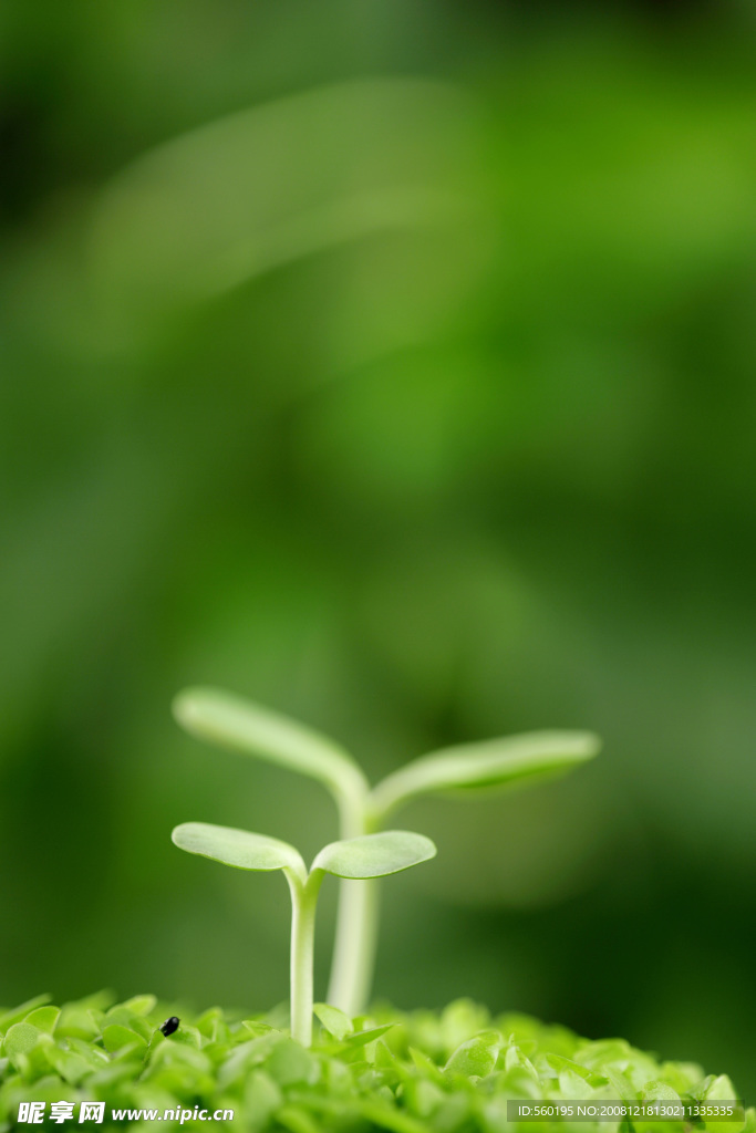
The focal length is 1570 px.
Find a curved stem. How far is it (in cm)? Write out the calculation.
Position in the image: (355, 923)
Edges: (350, 1018), (362, 798)
Size in the image = √((362 - 350)² + (1018 - 798)²) = 220 px
Actual size ≈ 2.6 cm
Depth = focal length · actual size / size in the image = 1570 · 2.6 / 220 = 18.6 cm
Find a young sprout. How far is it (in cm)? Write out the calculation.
Position in the image: (378, 800)
Edges: (177, 718), (592, 756)
Size in the image = √((592 - 177)² + (756 - 718)²) = 417 px
Actual size ≈ 4.7 cm
Depth = focal length · actual size / size in the image = 1570 · 4.7 / 417 = 17.7 cm
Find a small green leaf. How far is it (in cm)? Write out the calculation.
Position in the image: (487, 766)
Edges: (374, 791), (599, 741)
Size in the image = √((599 - 374)² + (791 - 741)²) = 230 px
Actual size ≈ 2.6 cm
Depth = focal length · actual size / size in the image = 1570 · 2.6 / 230 = 17.7 cm
